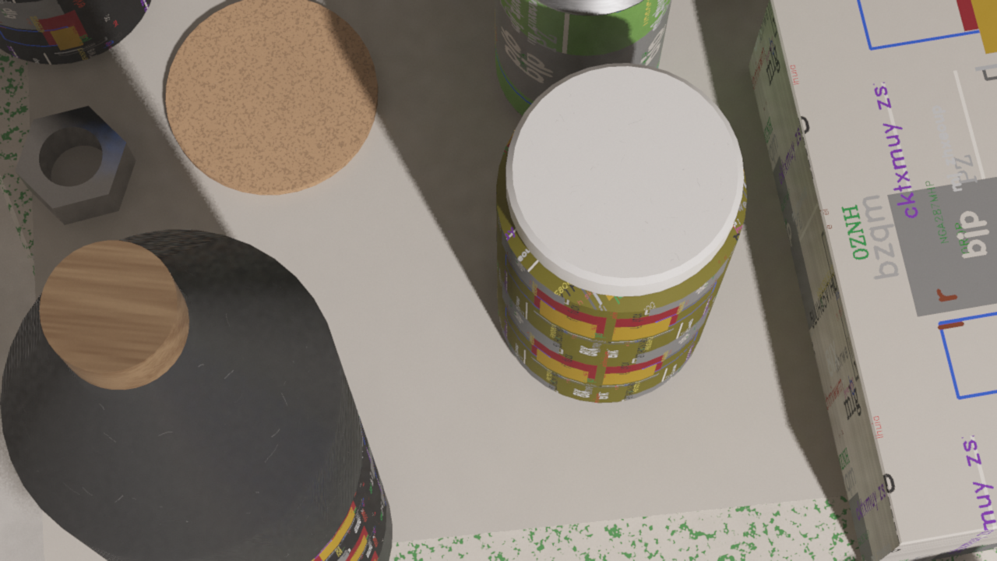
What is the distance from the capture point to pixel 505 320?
2.261 ft

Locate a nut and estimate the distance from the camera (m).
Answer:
[65,137], 0.735 m

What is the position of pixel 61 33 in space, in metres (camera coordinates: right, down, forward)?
(-0.171, -0.097, 0.725)

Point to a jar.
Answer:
[614, 229]

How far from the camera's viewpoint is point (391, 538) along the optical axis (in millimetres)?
694

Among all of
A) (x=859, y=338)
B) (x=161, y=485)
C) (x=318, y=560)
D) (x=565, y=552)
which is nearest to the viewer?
(x=161, y=485)

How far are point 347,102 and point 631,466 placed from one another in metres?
0.186

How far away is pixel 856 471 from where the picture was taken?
2.233ft

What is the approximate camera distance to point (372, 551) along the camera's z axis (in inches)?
25.00

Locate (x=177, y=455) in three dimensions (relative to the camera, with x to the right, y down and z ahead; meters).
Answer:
(-0.076, 0.041, 0.438)

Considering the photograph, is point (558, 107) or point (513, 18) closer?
point (558, 107)

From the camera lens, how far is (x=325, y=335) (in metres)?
0.479

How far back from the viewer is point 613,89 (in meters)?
0.589

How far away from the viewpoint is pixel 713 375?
2.355ft

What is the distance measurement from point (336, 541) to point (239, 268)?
120 mm

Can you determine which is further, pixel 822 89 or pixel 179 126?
pixel 179 126

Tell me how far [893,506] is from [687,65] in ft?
0.697

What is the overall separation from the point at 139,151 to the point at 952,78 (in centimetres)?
32.0

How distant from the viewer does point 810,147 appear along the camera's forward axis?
2.216ft
